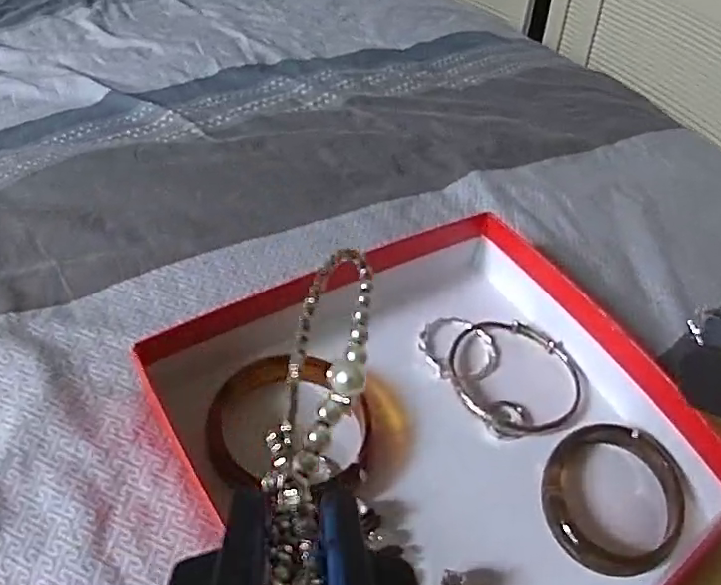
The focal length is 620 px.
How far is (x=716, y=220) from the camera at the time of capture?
0.452 m

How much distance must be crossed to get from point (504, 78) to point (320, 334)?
16.77 inches

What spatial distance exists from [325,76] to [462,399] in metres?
0.379

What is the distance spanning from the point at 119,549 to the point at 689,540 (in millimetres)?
253

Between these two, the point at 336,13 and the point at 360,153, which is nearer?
the point at 360,153

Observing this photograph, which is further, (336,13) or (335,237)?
(336,13)

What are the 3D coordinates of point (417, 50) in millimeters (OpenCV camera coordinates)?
(67, -267, 640)

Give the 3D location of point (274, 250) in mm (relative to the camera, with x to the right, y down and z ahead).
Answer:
(-49, -24, 348)

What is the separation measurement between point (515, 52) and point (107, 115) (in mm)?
466

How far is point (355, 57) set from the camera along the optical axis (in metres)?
0.602

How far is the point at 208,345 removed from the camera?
26.9cm

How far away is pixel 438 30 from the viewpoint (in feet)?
2.297

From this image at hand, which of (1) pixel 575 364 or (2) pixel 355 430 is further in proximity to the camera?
(1) pixel 575 364

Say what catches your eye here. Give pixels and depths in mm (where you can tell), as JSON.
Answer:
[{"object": "beaded necklace", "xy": [339, 363]}, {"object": "red box", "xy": [718, 443], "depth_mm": 242}]

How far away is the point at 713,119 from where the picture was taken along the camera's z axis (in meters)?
1.136

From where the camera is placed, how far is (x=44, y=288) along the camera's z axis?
30.9 cm

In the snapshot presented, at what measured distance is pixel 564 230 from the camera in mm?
397

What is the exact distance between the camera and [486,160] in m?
0.450
